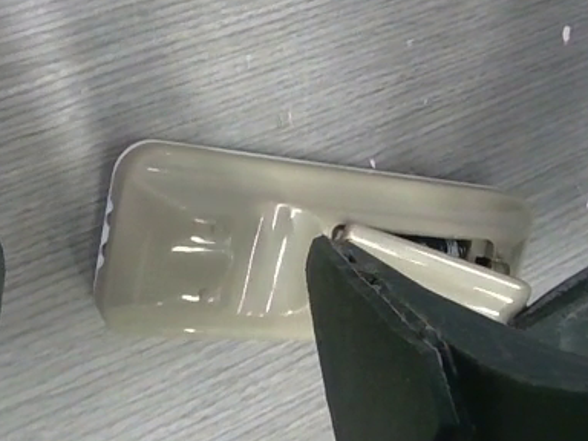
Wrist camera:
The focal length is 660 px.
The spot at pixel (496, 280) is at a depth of 0.192 metres.
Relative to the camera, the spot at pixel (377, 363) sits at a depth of 0.110 metres.
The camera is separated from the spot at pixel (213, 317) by 0.170 metres.
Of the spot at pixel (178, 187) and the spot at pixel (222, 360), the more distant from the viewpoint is the spot at pixel (222, 360).
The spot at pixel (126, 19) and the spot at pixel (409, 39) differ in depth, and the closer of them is the spot at pixel (126, 19).
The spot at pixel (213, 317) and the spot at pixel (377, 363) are 0.068 metres apart.
